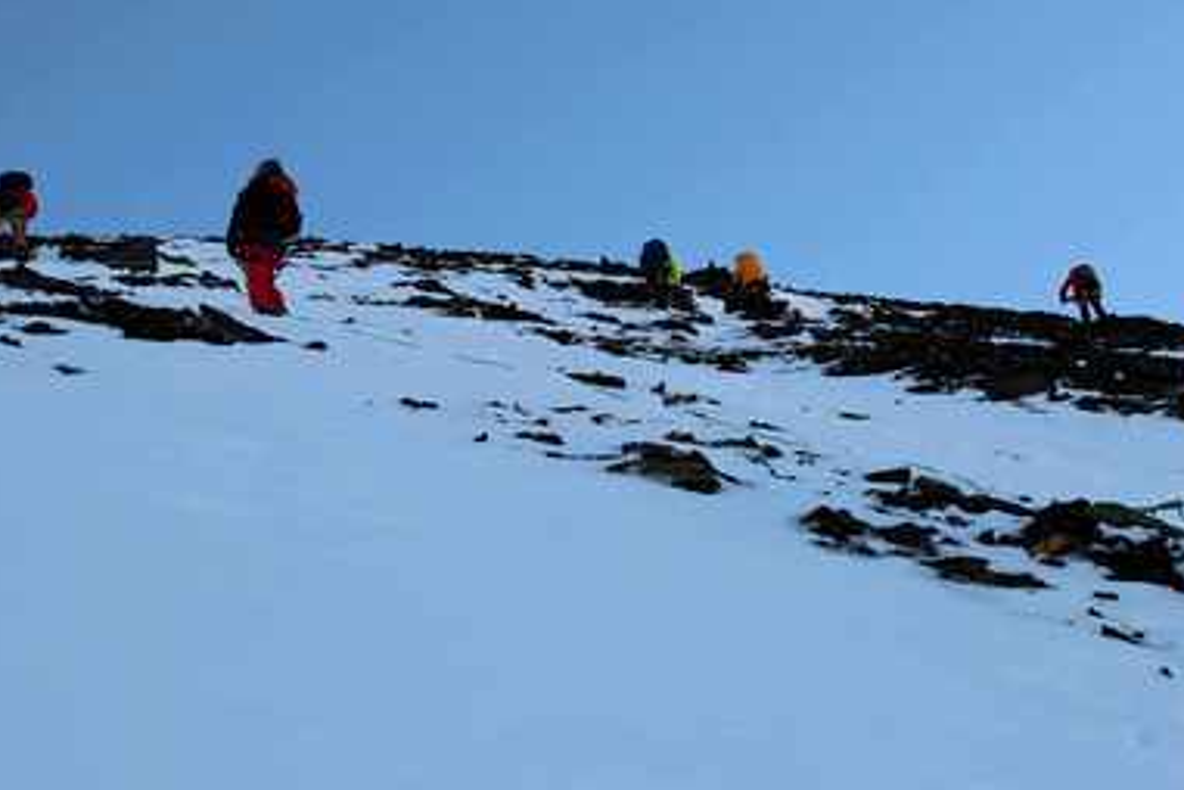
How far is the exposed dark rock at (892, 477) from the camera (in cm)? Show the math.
Endpoints: (865, 476), (913, 476)
Physical size ≈ 34.1 cm
Size in the image = 913 − 865 = 48 px
Focal length ≈ 1370 px
Distance = focal length × physical size ÷ size in the image = 1370 × 34.1 ÷ 48 = 973.3 cm
